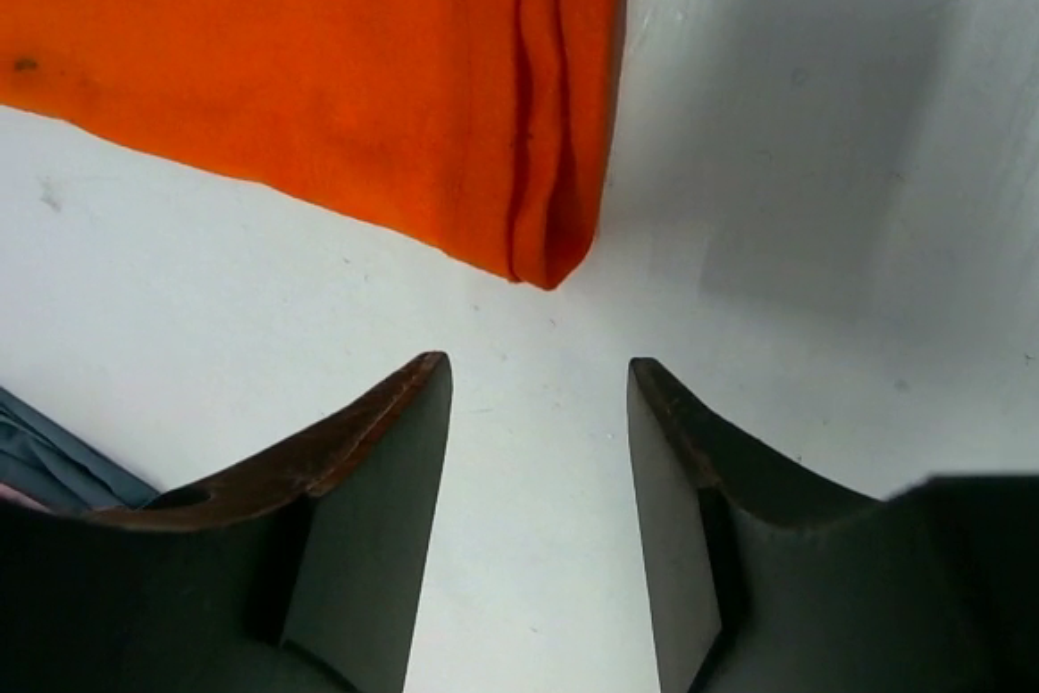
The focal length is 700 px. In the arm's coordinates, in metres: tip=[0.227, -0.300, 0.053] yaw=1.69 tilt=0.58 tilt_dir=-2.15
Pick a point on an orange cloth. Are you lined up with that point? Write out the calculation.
Orange cloth: pixel (366, 31)
Where the gripper would land: (604, 292)
Error right in the picture ≈ -0.059 m
Error up in the picture ≈ 0.060 m
Picture right, in the arm's axes = (cos(yaw), sin(yaw)) = (cos(1.69), sin(1.69)) = (-0.119, 0.993)
Picture up, in the arm's axes = (-sin(yaw), cos(yaw)) = (-0.993, -0.119)
Move = error right × picture right + error up × picture up = -0.059 × (-0.119, 0.993) + 0.060 × (-0.993, -0.119) = (-0.053, -0.066) m
Target = tip + move = (0.227, -0.300) + (-0.053, -0.066) = (0.174, -0.366) m
Length of the move = √((-0.053)² + (-0.066)²) = 0.085 m
Lined up (within 0.02 m)? 0.085 ≥ 0.02, so no
